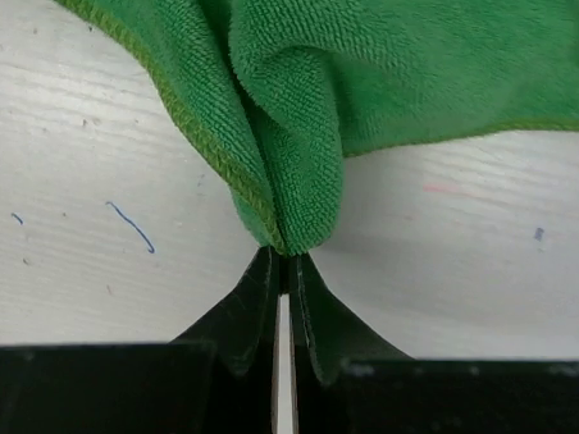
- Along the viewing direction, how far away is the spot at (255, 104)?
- 13.6 centimetres
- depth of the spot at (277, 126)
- 13.3 centimetres
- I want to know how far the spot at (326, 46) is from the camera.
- 11.7 centimetres
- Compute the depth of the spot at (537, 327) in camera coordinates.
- 17.2 centimetres
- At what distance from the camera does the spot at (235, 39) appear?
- 12.3 centimetres
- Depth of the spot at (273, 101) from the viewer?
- 12.5 centimetres
